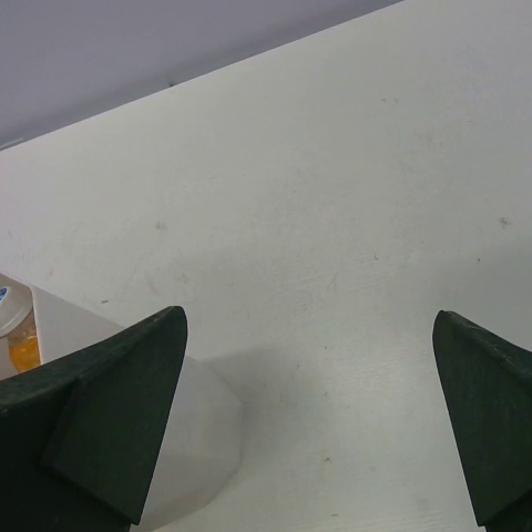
Relative to the TCP, is the bottle @ (6, 315) off to the right? Answer in JSON.
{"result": false}

Along the gripper's pointing direction, how far is the fingertip plane from the bottle @ (6, 315)? Use cm. Answer in JSON.
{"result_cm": 7.7}

